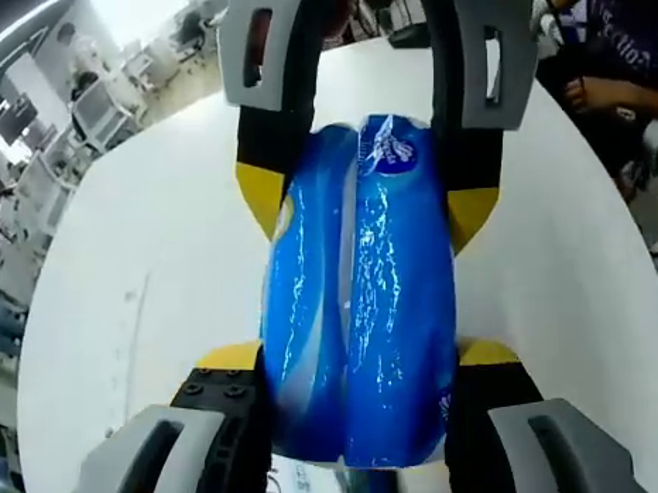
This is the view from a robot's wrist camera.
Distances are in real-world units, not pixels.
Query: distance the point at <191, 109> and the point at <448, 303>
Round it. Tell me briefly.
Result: They're about 70 centimeters apart.
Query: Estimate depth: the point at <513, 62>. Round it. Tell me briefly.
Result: Roughly 6 centimeters from the viewpoint.
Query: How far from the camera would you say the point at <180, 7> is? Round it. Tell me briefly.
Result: Roughly 294 centimeters.
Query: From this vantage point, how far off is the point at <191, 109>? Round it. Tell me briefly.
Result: About 59 centimeters.
